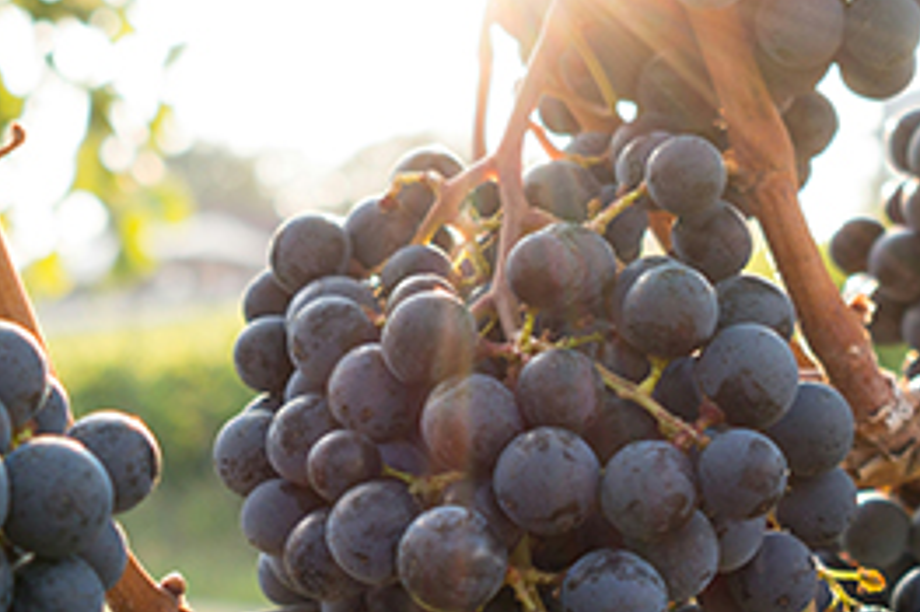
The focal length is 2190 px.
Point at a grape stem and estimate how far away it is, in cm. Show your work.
Position in the image: (792, 229)
Edge pixels: (704, 12), (879, 431)
Size in pixels = √((879 - 704)² + (431 - 12)²) = 454 px
True size ≈ 6.4 cm
Depth = focal length × true size / size in pixels = 2190 × 6.4 / 454 = 30.9 cm
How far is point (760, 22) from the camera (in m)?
0.306
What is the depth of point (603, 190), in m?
0.310
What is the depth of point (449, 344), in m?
0.269
